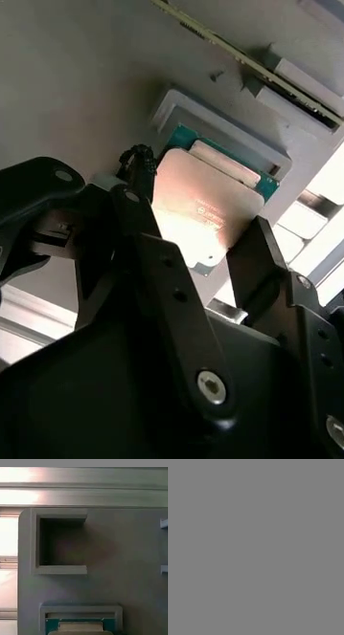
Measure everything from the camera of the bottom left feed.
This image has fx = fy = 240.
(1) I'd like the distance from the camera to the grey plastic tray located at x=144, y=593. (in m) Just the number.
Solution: 0.182
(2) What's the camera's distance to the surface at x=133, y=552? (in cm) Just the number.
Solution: 18.2
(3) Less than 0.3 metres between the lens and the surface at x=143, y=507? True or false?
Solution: true
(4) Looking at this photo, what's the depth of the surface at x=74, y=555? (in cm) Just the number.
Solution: 17.8
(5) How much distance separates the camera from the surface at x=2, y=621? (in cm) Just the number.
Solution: 17.8
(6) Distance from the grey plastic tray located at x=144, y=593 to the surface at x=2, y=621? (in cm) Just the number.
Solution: 11.1
